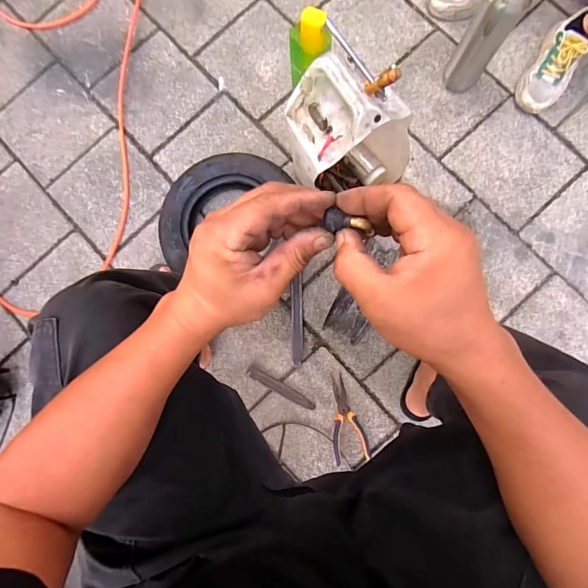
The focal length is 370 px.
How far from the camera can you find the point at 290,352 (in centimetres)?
84.8

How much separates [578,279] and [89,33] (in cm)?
132.0

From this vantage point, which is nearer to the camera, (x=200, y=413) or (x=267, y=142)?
(x=200, y=413)

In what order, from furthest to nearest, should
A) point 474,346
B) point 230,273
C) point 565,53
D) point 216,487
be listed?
point 565,53, point 216,487, point 230,273, point 474,346

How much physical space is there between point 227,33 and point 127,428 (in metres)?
0.983

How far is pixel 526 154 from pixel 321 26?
590 millimetres

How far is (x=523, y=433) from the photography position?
0.801 feet

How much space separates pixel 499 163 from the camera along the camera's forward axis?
861 millimetres

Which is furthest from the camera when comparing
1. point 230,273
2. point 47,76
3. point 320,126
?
point 47,76

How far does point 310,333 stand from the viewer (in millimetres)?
852

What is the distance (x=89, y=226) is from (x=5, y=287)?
24.2 cm

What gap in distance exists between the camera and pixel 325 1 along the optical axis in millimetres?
910

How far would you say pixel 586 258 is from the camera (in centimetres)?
82.8

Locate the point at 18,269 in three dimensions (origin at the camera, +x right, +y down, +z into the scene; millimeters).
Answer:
(-656, -57, 870)

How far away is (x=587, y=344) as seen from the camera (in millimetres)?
815

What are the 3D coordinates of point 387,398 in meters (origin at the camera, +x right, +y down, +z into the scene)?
(0.214, 0.238, 0.836)

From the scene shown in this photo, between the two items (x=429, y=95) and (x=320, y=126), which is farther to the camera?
(x=429, y=95)

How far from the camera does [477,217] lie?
0.856 metres

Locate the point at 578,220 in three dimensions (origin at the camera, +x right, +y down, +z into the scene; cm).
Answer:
(65.1, -16.7, 83.8)

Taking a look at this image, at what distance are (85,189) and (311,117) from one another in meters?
0.605

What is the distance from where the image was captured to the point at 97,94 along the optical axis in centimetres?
91.1

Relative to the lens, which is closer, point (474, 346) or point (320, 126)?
point (474, 346)

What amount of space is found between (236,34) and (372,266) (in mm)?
939
